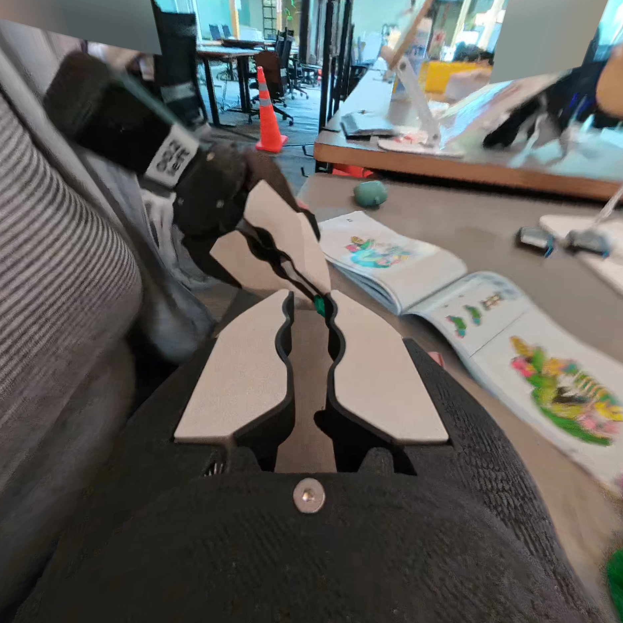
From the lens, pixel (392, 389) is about 7.6 cm away.
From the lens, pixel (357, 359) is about 8.6 cm away.
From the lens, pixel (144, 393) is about 28.2 cm away.
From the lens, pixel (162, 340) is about 31.9 cm away.
